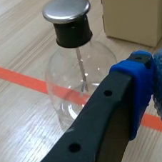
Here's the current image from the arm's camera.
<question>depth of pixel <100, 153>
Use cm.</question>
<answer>Its depth is about 7.1 centimetres.</answer>
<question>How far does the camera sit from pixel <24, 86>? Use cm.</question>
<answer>Roughly 43.9 centimetres from the viewpoint.</answer>
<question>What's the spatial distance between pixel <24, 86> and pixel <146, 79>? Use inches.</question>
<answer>About 13.4 inches apart.</answer>
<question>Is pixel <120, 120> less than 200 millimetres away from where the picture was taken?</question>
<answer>Yes.</answer>
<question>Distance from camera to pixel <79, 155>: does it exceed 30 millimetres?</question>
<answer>Yes.</answer>
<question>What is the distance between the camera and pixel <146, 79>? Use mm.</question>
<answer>Its depth is about 117 millimetres.</answer>
